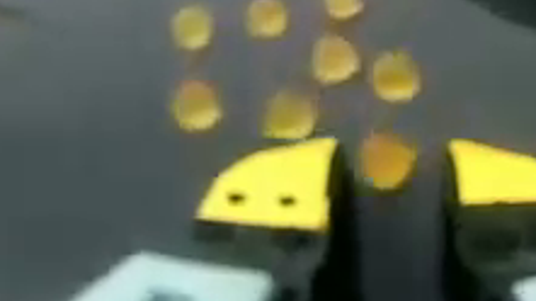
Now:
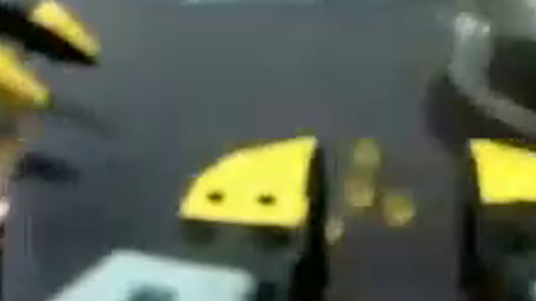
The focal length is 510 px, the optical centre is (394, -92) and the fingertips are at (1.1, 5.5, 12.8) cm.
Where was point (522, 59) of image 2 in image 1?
out of view
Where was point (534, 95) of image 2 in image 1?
out of view
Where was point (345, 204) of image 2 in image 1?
[318, 81]
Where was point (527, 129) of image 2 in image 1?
out of view
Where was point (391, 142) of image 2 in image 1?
out of view
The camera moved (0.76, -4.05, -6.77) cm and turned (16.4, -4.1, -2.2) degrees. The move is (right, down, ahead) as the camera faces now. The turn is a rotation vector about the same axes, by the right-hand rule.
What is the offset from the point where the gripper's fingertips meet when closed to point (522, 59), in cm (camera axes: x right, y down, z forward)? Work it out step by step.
In image 1: out of view, so can't triangulate
Depth by eye: about 21.0 cm
Right of the camera: about 5.6 cm
Down from the camera: about 6.6 cm
Offset = (right, down, depth) - fingertips = (5.6, 6.6, 21.0) - (1.1, 5.5, 12.8) = (4.5, 1.1, 8.2) cm
Would the fingertips close on that exact spot? no
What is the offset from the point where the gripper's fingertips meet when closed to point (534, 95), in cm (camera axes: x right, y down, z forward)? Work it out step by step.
In image 1: out of view, so can't triangulate
Depth by eye: about 21.4 cm
Right of the camera: about 6.3 cm
Down from the camera: about 8.5 cm
Offset = (right, down, depth) - fingertips = (6.3, 8.5, 21.4) - (1.1, 5.5, 12.8) = (5.2, 3.0, 8.6) cm
Would the fingertips close on that exact spot? no
